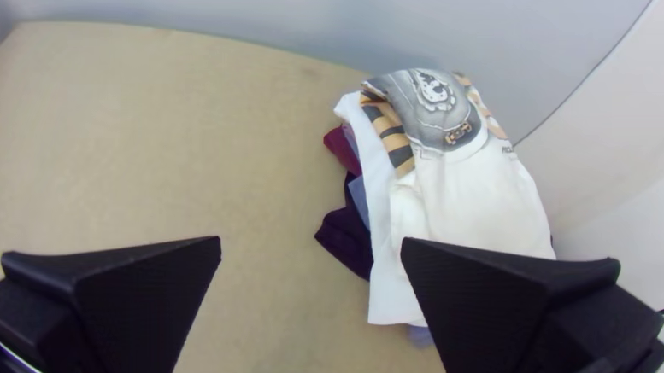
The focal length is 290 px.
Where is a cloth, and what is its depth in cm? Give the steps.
Position in the image: (337, 142)
Opposite edges: (330, 130), (352, 173)
Span in pixels = √((352 - 330)² + (173 - 130)²) = 48 px
Actual span ≈ 6.7 cm
Depth = focal length × actual span / span in pixels = 290 × 6.7 / 48 = 40.5 cm
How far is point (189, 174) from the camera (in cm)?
36.0
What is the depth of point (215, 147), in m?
0.385
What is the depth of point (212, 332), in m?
0.279
